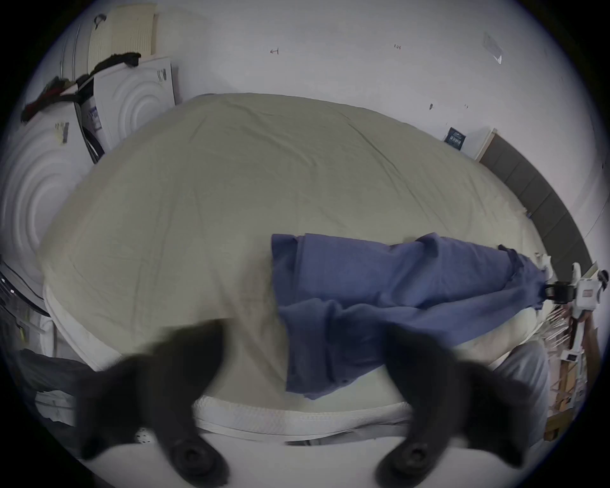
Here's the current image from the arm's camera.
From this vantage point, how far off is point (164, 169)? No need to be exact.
10 inches

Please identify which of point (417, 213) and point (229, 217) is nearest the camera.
point (229, 217)

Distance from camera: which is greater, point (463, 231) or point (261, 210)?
point (463, 231)

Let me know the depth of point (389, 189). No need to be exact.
11 inches

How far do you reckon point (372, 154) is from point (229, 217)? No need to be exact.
13 inches

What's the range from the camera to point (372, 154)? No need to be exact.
14 inches

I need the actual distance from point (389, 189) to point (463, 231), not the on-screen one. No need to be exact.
7 inches

